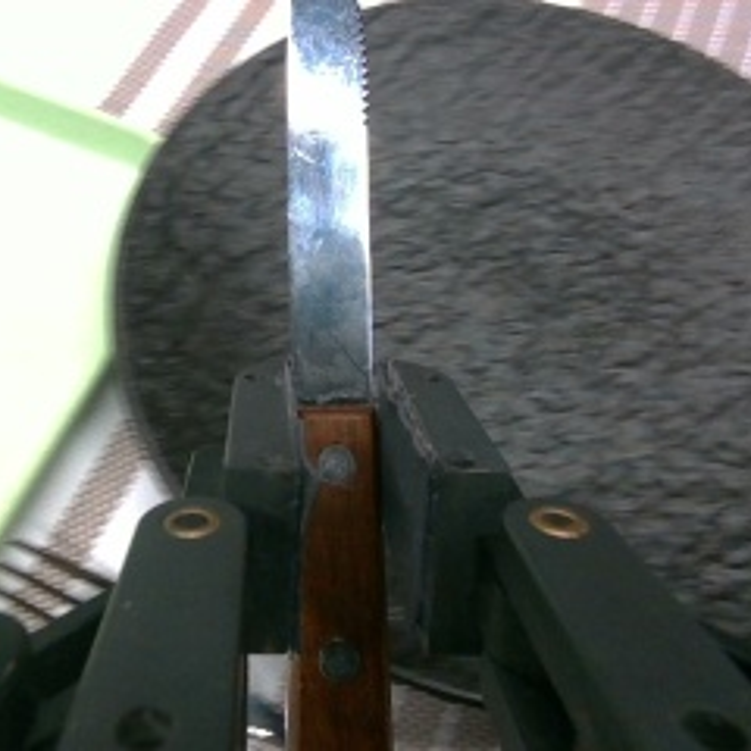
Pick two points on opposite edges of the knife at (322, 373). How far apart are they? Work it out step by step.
Physical span ≈ 1.2 cm
Edge pixels: (290, 374), (372, 373)
Apparent span = √((372 − 290)² + (374 − 373)²) = 82 px
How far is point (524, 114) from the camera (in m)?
0.212
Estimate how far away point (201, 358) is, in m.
0.172
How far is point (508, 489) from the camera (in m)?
0.072
